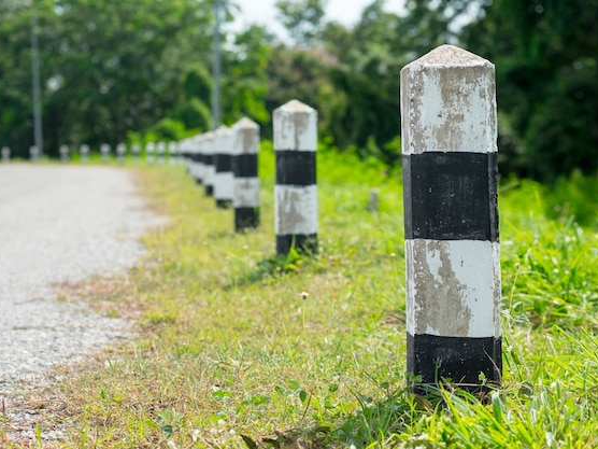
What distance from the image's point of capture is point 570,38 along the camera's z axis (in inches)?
608

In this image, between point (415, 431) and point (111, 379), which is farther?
point (111, 379)

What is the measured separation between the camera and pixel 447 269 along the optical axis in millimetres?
2479

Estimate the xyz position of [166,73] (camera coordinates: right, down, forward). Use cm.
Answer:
(-681, -772, 4362)

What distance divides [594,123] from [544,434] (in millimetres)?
14193

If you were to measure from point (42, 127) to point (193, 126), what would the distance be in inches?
367

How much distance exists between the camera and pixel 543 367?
8.53ft

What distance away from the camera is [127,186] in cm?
1512

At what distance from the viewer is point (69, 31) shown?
43.1 meters

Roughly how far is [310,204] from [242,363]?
2.46m

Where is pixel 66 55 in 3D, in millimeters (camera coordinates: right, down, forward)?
(-11671, -8463, 42629)

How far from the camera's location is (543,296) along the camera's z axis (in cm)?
376

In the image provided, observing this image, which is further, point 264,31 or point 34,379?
point 264,31

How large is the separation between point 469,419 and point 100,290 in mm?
3000

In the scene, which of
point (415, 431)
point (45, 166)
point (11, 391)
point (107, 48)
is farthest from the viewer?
point (107, 48)

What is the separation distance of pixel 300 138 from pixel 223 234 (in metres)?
1.79

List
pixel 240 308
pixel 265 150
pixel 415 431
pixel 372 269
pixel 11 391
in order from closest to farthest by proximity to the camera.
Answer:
pixel 415 431 < pixel 11 391 < pixel 240 308 < pixel 372 269 < pixel 265 150

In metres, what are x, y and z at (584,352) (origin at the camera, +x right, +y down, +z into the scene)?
(0.91, 0.41, 2.72)

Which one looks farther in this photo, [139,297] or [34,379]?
[139,297]

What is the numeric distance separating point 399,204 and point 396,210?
1.56 feet

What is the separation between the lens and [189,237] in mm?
6746

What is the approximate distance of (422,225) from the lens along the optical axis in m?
2.50

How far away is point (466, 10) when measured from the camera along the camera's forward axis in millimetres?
22147
